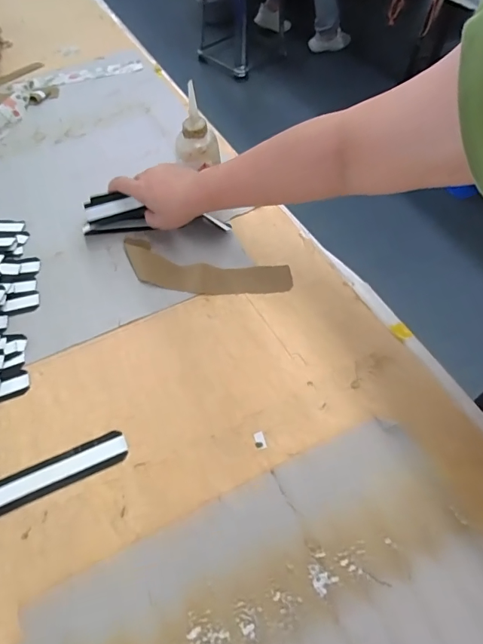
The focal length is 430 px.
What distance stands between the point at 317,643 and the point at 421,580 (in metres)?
0.096

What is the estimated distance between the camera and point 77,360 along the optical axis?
0.470 meters

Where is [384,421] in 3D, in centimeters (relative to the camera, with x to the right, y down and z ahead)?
(13.4, 9.2, 44.0)

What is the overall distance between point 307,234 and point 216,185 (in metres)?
0.158

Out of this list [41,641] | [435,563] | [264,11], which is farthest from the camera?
[264,11]

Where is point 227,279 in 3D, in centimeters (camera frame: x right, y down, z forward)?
(-2.0, -5.6, 53.2)

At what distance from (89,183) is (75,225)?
9.5 cm

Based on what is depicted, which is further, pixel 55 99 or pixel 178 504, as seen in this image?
pixel 55 99

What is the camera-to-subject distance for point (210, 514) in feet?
1.314

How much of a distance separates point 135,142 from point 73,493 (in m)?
0.529

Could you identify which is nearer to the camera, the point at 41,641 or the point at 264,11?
the point at 41,641

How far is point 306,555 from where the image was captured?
1.270 ft

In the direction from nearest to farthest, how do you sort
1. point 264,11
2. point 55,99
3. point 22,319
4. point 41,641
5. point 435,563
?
point 41,641
point 435,563
point 22,319
point 55,99
point 264,11

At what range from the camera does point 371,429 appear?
0.436 meters

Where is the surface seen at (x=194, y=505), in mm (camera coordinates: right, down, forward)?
(-45, 161, 404)

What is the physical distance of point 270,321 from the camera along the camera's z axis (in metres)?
0.502

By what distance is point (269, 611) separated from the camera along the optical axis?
1.209 feet

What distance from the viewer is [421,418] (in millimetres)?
440

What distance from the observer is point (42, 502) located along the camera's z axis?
39.6 cm

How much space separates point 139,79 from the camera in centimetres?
77.2

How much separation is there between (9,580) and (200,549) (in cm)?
15.8

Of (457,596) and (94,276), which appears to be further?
(94,276)

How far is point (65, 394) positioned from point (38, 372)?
0.142 feet
